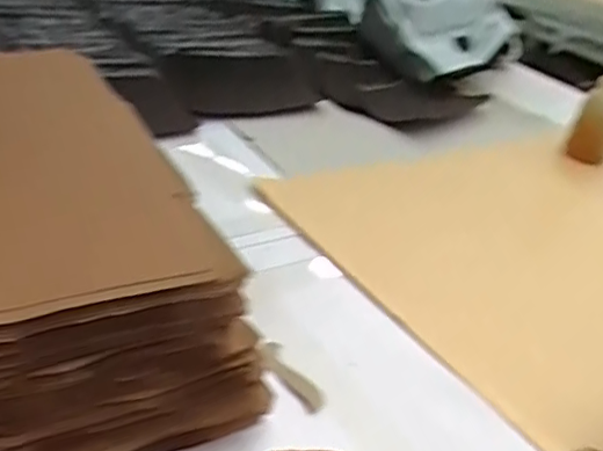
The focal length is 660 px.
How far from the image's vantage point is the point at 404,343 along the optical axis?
59.4 centimetres

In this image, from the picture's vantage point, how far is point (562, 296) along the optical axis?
1028mm

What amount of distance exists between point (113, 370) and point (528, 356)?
824 mm

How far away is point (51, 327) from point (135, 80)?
0.641 metres

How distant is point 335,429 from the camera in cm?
48.8

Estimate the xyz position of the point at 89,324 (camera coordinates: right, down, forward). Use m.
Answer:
(-0.113, 0.053, 0.345)

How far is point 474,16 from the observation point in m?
1.238

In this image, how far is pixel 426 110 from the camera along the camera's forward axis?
43.80 inches

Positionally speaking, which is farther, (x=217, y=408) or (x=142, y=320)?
(x=217, y=408)

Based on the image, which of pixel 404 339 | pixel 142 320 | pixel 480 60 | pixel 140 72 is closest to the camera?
pixel 142 320

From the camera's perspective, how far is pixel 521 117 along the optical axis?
105.3 centimetres

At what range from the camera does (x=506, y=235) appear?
3.325 feet

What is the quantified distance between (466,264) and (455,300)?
2.29 inches

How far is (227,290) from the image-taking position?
38.5 centimetres

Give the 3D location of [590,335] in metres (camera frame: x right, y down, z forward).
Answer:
(0.449, 0.172, 1.034)

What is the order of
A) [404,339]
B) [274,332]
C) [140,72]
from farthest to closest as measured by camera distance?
[140,72] → [404,339] → [274,332]

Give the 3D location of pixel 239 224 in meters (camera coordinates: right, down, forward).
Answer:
(-0.065, -0.001, 0.687)

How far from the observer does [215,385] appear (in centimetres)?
41.6

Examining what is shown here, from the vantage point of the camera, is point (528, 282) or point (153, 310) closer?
point (153, 310)

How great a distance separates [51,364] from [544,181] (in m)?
0.844

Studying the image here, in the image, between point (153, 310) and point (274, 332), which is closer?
point (153, 310)

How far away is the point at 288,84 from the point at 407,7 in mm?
272

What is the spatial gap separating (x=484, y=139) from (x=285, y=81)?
0.336m
